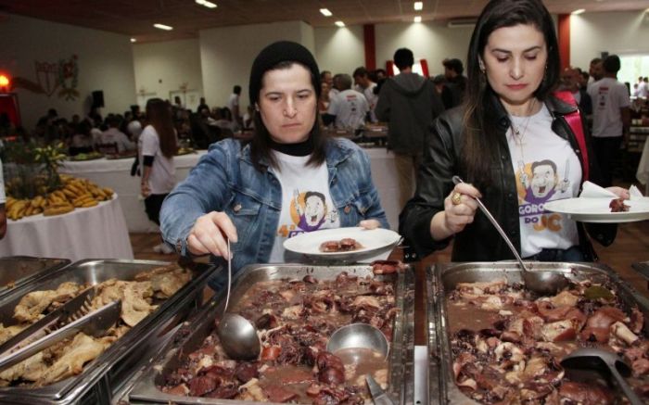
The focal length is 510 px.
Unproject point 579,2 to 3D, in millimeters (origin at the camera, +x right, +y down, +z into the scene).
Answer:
(6361, -5005, 12766)

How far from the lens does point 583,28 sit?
15070mm

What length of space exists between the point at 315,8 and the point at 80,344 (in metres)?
11.5

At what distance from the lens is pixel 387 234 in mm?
1640

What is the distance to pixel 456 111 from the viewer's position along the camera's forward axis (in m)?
1.79

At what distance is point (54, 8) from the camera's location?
10164 millimetres

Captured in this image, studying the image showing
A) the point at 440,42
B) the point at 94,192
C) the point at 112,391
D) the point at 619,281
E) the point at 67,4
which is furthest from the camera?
the point at 440,42

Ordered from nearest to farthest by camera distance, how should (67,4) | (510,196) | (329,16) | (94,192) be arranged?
(510,196)
(94,192)
(67,4)
(329,16)

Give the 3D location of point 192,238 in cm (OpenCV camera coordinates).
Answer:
(-34, 9, 130)

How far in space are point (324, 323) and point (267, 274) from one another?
365mm

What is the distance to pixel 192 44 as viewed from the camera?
16719 mm

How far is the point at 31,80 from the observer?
36.4ft

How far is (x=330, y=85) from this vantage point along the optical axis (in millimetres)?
8625

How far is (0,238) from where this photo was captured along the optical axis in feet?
7.97

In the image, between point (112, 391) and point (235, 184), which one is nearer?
point (112, 391)

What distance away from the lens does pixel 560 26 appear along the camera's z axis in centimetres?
1498

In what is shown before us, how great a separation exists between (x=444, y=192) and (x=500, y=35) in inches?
20.5

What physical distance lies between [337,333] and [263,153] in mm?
871

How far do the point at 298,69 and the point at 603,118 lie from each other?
642cm

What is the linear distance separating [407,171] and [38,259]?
4.34 meters

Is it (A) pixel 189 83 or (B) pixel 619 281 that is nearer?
(B) pixel 619 281

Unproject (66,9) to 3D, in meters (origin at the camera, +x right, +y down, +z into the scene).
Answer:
(-5.20, -3.88, 10.29)

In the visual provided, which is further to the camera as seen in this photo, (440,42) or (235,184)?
(440,42)
